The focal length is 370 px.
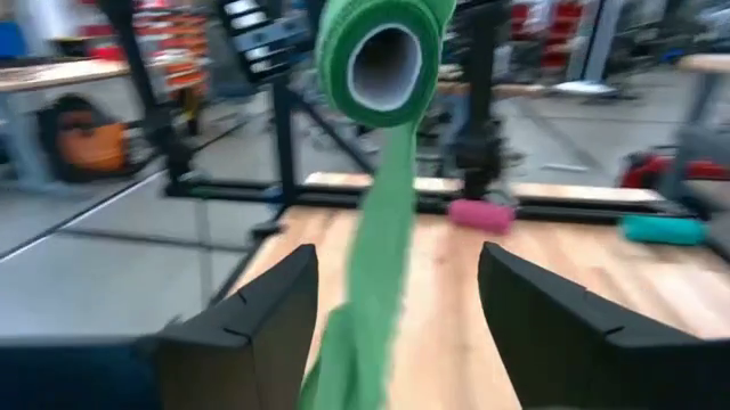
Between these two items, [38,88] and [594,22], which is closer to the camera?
[38,88]

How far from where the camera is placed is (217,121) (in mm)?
4133

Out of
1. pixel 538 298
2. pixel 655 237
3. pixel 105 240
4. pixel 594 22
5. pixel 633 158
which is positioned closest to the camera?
pixel 538 298

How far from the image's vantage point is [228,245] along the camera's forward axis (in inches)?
80.45

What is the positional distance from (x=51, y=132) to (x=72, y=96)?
1.006 feet

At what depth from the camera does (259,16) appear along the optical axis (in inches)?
9.92

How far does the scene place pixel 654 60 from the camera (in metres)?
4.44

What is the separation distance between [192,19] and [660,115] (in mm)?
5628

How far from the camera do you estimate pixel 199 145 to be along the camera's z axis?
3610 mm

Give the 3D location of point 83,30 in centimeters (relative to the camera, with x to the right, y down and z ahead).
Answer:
(-338.0, -209.1, 442.5)

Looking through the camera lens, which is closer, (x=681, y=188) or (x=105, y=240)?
(x=681, y=188)

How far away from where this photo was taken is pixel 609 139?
3.73 meters

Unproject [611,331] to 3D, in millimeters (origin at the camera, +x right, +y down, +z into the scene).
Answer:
(40, 21, 59)

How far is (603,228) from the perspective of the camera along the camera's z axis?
66.3cm

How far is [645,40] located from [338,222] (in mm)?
5348

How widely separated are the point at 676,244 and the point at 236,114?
14.277ft

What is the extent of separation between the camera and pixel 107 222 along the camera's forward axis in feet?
7.43
